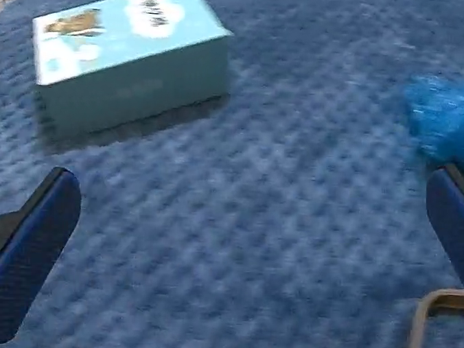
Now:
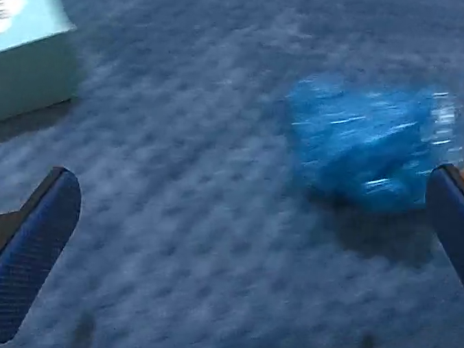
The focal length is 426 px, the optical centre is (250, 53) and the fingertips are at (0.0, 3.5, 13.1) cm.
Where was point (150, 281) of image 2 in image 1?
[307, 236]
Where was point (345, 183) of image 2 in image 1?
[460, 150]
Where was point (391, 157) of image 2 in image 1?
out of view
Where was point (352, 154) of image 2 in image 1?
out of view
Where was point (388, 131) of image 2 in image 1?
out of view
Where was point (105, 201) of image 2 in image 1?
[265, 174]
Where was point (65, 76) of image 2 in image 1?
[221, 75]
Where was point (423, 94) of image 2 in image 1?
out of view
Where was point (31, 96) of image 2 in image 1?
[189, 91]
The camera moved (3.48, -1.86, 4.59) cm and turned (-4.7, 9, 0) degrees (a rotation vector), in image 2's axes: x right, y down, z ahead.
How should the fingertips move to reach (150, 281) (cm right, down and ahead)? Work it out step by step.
Same point in image 1: (307, 236)
Lens distortion: too large to triangulate
Depth by eye: about 14.0 cm
Right of the camera: about -3.8 cm
Down from the camera: about 8.6 cm
From the fingertips = (right, down, depth) - fingertips = (-3.8, 8.6, 14.0) - (0.0, 3.5, 13.1) = (-3.8, 5.1, 0.9) cm
If I closed now, would that point be between the fingertips? no
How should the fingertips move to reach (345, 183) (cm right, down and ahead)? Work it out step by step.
Same point in image 1: (460, 150)
Lens distortion: too large to triangulate
Depth by eye: about 15.7 cm
Right of the camera: about 3.7 cm
Down from the camera: about 5.1 cm
From the fingertips = (right, down, depth) - fingertips = (3.7, 5.1, 15.7) - (0.0, 3.5, 13.1) = (3.7, 1.6, 2.6) cm
If I closed now, would that point be between the fingertips? no
